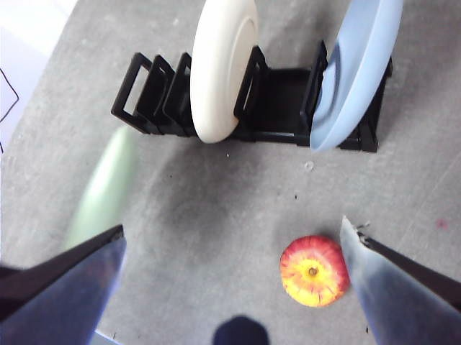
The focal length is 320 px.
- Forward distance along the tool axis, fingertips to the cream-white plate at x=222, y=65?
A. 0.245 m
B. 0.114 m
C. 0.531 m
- A
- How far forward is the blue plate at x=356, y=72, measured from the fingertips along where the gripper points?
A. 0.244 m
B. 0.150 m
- B
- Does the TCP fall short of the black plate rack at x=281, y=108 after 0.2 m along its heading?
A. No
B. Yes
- B
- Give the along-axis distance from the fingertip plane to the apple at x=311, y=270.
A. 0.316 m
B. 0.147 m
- B
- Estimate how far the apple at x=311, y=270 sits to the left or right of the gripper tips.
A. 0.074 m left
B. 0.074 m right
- B
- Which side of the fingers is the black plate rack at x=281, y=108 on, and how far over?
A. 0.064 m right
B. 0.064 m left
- A
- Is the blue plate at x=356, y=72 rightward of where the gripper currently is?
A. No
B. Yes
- B
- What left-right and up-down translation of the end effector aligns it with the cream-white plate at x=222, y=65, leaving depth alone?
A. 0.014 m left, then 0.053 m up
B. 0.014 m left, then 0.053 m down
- A
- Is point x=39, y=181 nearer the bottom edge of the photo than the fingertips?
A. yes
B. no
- B
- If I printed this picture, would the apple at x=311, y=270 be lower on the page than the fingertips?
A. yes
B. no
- A
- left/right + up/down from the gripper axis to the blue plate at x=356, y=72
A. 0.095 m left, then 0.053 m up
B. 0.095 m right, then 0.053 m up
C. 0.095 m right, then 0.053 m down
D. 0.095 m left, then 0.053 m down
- B
